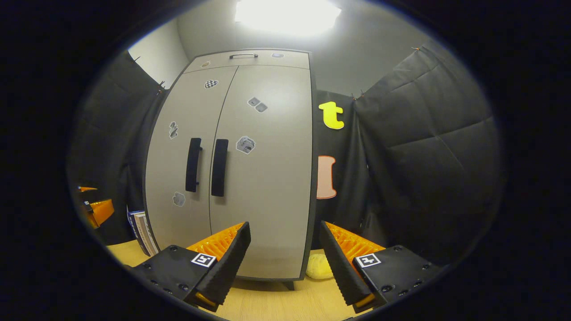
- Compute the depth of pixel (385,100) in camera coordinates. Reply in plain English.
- Estimated at 60.1 centimeters.
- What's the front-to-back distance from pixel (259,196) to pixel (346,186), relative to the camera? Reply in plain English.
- The gap is 53.5 centimeters.
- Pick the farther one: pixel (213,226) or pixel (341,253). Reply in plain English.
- The more distant is pixel (213,226).
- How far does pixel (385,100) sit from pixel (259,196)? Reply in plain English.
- ~85.1 centimeters
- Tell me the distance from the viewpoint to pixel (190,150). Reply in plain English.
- 28.5 centimeters, roughly.
